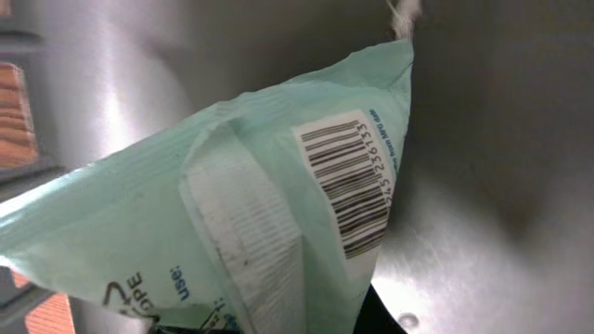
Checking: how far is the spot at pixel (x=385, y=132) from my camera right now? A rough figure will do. I'd estimate 7 cm.
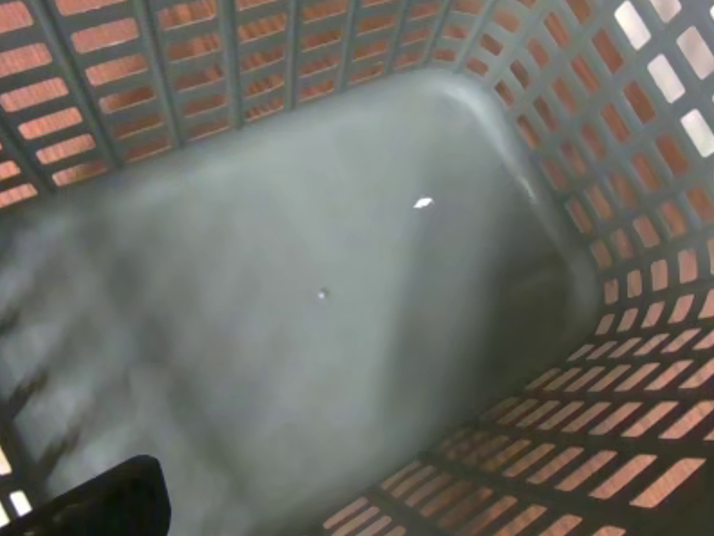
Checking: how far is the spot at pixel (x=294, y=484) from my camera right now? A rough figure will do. I'd estimate 33 cm.
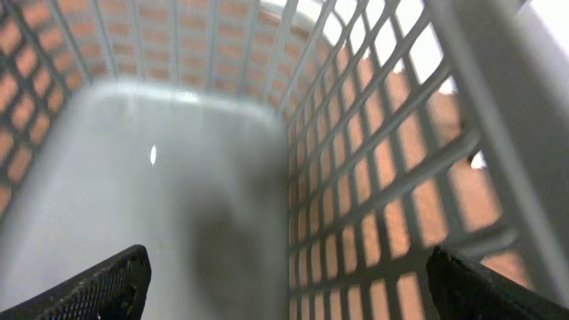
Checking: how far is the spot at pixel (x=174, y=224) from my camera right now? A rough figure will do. I'd estimate 29 cm.
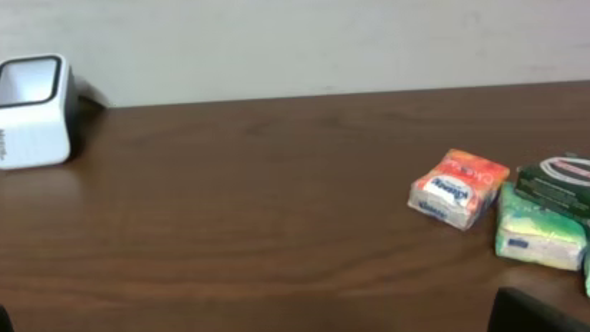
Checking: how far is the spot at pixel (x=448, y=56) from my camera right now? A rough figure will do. I'd estimate 59 cm.
